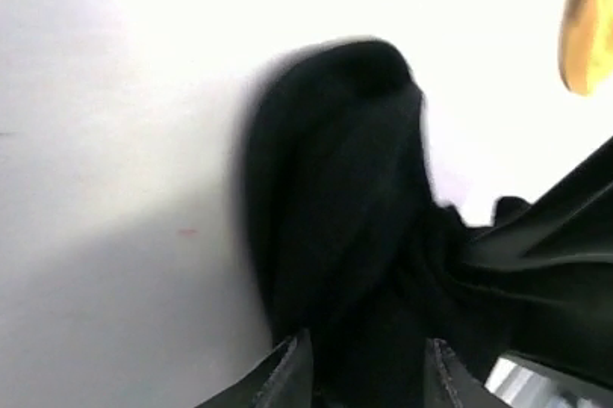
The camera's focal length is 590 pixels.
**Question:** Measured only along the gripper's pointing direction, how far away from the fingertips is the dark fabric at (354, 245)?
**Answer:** The dark fabric at (354, 245): 2.8 cm.

